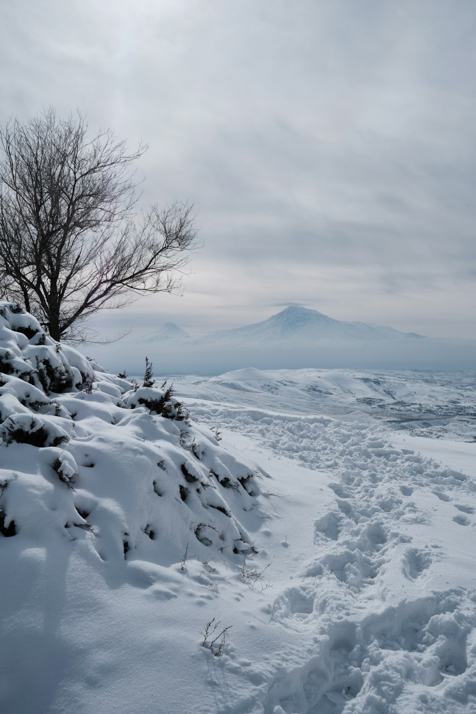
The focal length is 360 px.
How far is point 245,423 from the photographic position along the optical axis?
12075 millimetres

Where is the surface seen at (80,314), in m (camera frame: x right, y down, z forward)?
(-5.33, -1.41, 12.18)

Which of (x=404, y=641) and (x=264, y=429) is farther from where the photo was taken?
(x=264, y=429)

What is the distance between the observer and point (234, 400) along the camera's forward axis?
5462cm

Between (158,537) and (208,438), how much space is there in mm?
2886

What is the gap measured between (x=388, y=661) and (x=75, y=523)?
3.09 metres

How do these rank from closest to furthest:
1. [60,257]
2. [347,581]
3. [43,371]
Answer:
[347,581] → [43,371] → [60,257]

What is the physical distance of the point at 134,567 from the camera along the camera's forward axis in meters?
3.43

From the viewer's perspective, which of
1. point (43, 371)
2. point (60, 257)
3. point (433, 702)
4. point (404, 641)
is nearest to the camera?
point (433, 702)

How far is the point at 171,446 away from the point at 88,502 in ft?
5.23

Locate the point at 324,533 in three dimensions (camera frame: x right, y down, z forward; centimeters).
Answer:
(133, 274, 556)

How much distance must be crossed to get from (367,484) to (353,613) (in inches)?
164

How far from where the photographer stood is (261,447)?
9668 millimetres

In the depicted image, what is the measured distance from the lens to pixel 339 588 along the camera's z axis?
4093mm

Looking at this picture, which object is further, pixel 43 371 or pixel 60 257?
pixel 60 257

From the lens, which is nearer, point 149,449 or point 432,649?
point 432,649

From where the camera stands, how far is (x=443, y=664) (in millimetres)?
3227

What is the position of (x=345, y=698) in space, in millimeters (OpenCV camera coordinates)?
(865, 2759, 2902)

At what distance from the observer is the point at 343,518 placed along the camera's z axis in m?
5.98

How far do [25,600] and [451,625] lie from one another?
3.88m

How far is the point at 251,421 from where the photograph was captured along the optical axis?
12.2m

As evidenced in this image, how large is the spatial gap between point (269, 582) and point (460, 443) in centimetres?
1055

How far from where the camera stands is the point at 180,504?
4.55m
